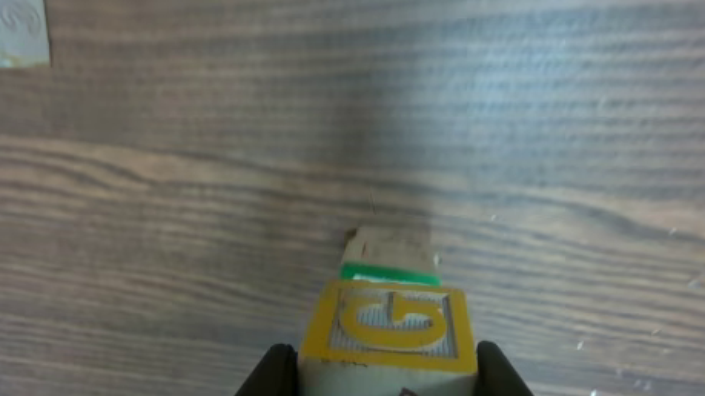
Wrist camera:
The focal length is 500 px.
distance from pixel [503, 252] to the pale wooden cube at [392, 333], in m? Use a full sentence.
In the real scene, pixel [503, 252] and the pale wooden cube at [392, 333] are separated by 0.122 meters, point to point.
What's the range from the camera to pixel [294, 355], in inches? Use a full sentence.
Pixel [294, 355] has a depth from the camera of 3.5 inches.
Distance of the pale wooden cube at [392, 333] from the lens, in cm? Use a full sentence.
The pale wooden cube at [392, 333] is at a depth of 8.9 centimeters.
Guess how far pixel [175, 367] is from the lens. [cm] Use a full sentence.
Looking through the camera, pixel [175, 367] is about 21.6 centimeters away.
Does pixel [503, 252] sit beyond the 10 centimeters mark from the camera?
Yes
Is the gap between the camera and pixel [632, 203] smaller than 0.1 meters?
No
